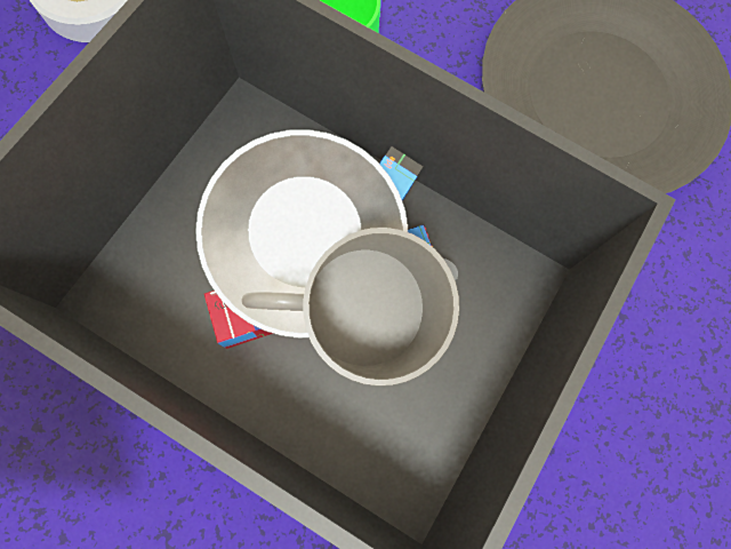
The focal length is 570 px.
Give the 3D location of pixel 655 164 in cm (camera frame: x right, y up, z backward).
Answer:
(29.1, 11.1, -56.5)

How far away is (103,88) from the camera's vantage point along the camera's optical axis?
1.403 feet

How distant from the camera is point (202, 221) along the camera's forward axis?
1.311 ft

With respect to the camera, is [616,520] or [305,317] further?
[616,520]

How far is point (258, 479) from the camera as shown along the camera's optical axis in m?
0.332

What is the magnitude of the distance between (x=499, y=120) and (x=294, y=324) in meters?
0.208

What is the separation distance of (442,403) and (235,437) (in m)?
0.184

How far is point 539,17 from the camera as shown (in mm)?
604

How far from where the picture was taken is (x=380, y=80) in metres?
0.446

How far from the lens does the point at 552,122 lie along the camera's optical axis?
58.2 cm

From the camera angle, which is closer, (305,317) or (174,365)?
(305,317)

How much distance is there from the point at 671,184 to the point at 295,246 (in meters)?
0.374

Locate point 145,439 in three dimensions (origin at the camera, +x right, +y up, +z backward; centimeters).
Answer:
(-18.8, -14.1, -50.0)

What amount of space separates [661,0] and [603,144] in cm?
17.8

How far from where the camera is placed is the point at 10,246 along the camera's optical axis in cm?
43.3

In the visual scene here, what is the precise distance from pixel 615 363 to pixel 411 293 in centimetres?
24.0

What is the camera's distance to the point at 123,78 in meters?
0.441

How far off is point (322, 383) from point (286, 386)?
1.26 inches

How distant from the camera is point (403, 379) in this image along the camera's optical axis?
0.316 metres

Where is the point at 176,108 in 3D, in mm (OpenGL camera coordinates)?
(-169, 149, -522)
